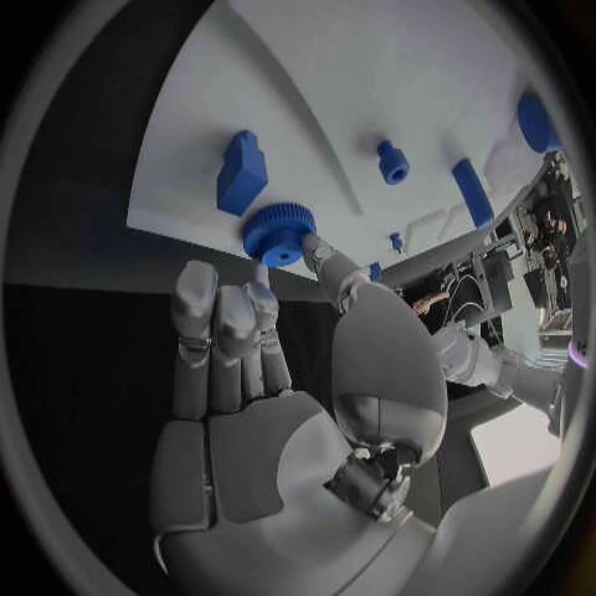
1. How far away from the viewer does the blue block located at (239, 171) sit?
51 millimeters
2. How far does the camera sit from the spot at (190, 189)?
77 millimeters
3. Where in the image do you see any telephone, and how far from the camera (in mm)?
not in view
